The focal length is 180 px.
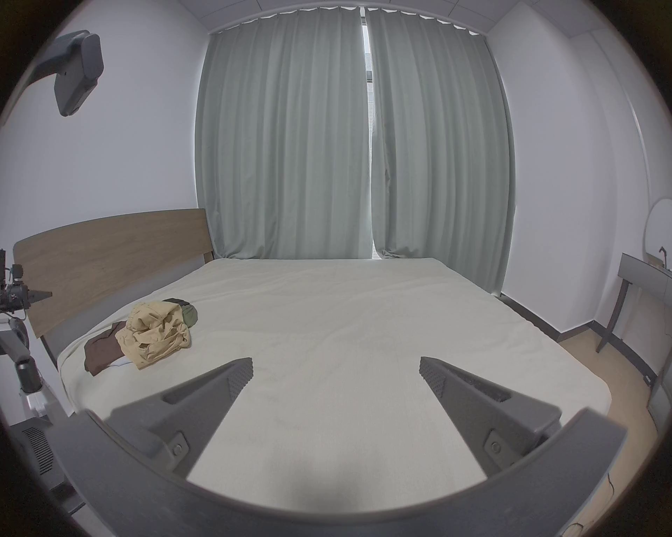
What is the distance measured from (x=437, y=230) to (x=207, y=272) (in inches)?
71.24

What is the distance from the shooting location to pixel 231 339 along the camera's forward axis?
51.4 cm

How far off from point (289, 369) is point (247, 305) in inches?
16.67

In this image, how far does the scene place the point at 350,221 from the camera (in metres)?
1.41

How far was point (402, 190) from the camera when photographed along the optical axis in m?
1.26

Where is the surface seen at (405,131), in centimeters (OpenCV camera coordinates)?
(51.8, -102.4, 110.3)

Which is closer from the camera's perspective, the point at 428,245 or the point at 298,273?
the point at 298,273

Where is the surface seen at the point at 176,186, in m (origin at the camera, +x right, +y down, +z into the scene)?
(-1.281, -0.661, 1.087)

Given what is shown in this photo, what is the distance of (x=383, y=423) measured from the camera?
27.3 centimetres

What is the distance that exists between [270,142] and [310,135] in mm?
326

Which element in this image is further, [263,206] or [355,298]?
[263,206]

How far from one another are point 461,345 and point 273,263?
1.28 meters

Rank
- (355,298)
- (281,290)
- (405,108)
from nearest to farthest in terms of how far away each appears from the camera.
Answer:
(355,298) < (281,290) < (405,108)

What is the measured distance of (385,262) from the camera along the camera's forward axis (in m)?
1.34

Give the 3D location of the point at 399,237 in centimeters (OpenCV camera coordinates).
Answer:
(50.8, -25.3, 138.8)

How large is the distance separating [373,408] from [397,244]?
1.27 m

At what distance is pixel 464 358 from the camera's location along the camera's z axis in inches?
15.90

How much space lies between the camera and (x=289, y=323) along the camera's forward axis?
0.61m

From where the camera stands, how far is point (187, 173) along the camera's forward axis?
3.862ft

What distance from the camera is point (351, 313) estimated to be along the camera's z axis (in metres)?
0.67

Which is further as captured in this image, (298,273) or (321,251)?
(321,251)

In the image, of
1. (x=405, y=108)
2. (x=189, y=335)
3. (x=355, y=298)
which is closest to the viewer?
(x=189, y=335)

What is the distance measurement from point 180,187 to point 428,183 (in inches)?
78.94
